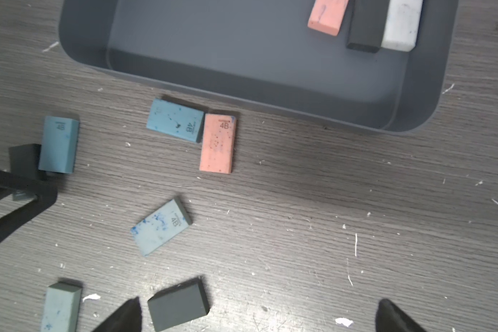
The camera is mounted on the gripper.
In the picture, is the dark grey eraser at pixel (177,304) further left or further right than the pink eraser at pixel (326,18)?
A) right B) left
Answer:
B
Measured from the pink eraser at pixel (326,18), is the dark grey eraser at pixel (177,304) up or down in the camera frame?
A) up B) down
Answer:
B
